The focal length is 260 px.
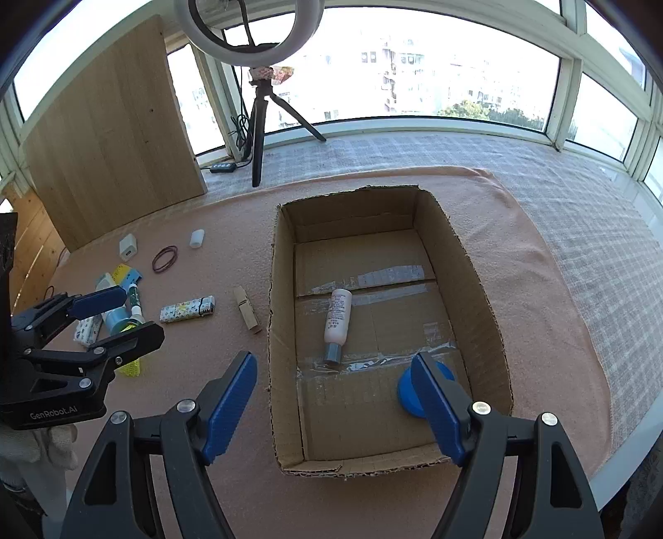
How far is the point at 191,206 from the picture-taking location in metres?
0.420

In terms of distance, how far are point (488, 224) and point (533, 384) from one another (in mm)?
222

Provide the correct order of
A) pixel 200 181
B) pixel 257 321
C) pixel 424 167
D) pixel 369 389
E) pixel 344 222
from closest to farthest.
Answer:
pixel 369 389 → pixel 257 321 → pixel 344 222 → pixel 424 167 → pixel 200 181

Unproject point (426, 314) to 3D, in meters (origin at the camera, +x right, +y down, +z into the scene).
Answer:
(0.094, 0.027, 0.245)

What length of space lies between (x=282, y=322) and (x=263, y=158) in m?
0.411

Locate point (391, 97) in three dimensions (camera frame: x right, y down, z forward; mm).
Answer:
(135, -434, 456)

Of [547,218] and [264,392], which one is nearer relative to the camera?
[264,392]

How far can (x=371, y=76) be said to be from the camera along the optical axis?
414 millimetres

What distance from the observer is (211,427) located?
0.063 metres

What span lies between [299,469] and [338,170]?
0.427m

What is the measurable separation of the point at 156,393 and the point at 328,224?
29.1 centimetres

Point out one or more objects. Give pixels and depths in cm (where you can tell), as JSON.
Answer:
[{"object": "blue round disc", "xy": [408, 390]}, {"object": "cardboard box", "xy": [281, 290], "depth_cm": 23.3}, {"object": "white bottle", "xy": [340, 314], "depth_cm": 23.4}]

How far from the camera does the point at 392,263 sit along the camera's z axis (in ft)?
0.918

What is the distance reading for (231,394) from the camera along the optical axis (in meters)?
0.081

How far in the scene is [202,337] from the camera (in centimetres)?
26.3

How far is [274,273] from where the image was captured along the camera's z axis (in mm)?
221

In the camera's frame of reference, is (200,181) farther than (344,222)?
Yes

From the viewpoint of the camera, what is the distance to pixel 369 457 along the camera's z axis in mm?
175
